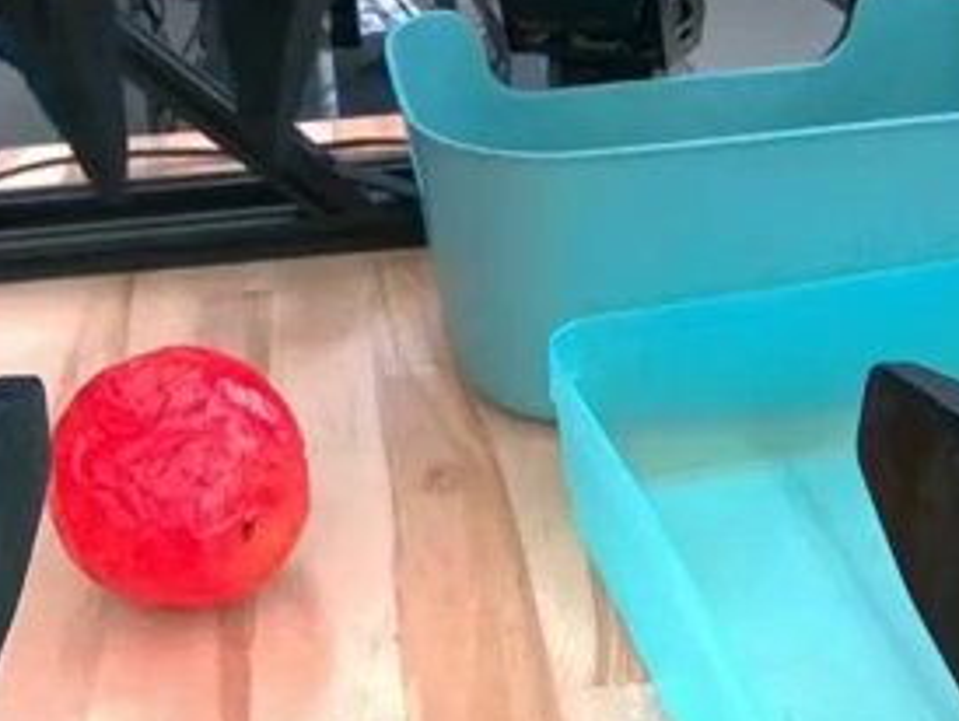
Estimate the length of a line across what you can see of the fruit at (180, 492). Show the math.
Actual size ≈ 7.6 cm
Edges: (180, 348), (180, 607)
Size in pixels = 607 - 348 = 259 px
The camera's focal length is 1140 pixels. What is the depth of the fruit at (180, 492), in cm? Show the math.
Distance = focal length · actual size / size in pixels = 1140 · 7.6 / 259 = 33.5 cm
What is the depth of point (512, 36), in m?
0.549
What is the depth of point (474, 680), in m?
0.326
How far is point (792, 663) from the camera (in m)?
0.322
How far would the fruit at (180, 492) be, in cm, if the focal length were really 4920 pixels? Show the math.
Distance = focal length · actual size / size in pixels = 4920 · 7.6 / 259 = 144.4 cm
